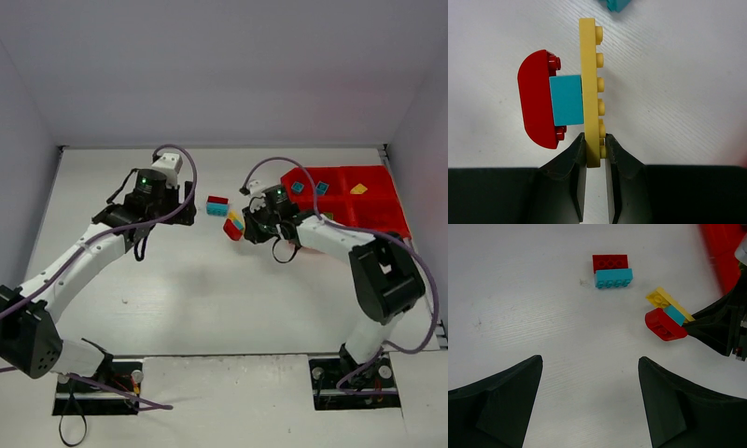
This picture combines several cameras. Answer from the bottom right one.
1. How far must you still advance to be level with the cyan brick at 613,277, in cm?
Approximately 19.7cm.
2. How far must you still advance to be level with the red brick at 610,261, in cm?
Approximately 22.9cm.
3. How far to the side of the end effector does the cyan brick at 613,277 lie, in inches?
Looks like 1.4in right.
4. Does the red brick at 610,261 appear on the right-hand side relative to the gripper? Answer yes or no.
Yes.
